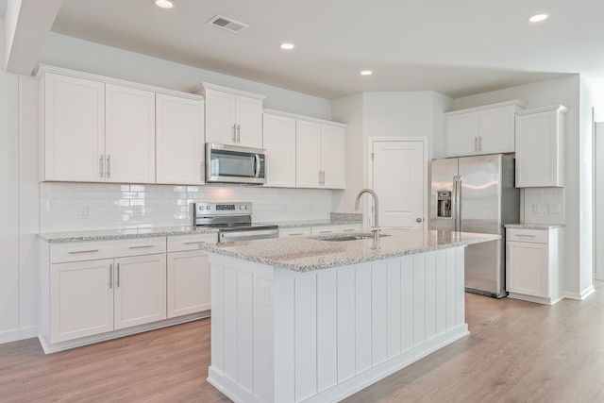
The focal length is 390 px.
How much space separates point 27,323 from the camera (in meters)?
3.32

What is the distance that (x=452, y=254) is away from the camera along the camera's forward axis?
3.21 metres

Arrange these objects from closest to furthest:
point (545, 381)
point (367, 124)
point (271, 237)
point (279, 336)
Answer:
point (279, 336), point (545, 381), point (271, 237), point (367, 124)

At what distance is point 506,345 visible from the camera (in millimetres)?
3105

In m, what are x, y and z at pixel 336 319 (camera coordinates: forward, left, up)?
(2.29, -0.20, -0.69)

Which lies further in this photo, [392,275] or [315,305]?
[392,275]

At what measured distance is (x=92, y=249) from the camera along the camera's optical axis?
309 centimetres

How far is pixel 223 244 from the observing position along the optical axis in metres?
2.46

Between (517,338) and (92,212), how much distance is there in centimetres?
390

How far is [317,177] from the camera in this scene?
17.2ft

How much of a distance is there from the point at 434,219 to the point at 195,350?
340 cm

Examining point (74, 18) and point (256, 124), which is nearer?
point (74, 18)

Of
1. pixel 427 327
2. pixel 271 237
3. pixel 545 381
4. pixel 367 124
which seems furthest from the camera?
pixel 367 124

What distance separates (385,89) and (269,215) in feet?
7.49

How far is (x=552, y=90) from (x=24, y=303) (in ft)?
19.8

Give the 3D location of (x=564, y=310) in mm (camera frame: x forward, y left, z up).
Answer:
(4102, -2768, -1153)

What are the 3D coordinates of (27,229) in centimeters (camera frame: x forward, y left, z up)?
(331, 233, -24)

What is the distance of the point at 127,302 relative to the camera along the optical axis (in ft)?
10.8

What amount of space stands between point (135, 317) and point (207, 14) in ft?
8.44

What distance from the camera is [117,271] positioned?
10.5 ft

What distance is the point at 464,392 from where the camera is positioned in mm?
2367

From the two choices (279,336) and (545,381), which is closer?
(279,336)

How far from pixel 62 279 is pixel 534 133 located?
5.04 metres
